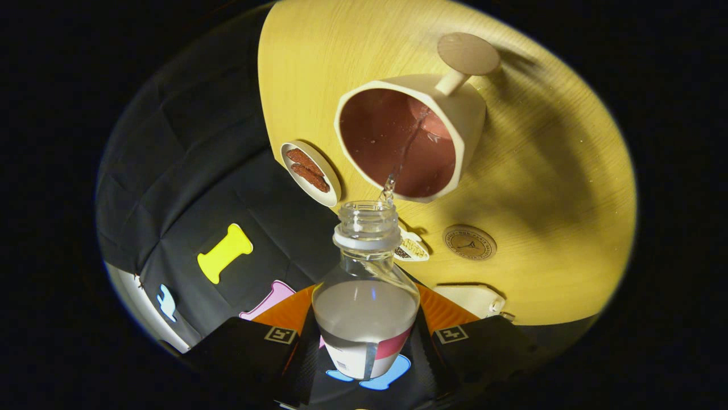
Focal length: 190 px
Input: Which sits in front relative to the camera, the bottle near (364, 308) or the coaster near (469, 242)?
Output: The bottle.
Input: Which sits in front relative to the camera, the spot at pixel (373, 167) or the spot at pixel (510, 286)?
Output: The spot at pixel (373, 167).
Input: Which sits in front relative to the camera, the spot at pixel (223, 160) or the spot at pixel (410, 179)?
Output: The spot at pixel (410, 179).
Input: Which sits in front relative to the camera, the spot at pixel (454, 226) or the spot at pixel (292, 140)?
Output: The spot at pixel (454, 226).
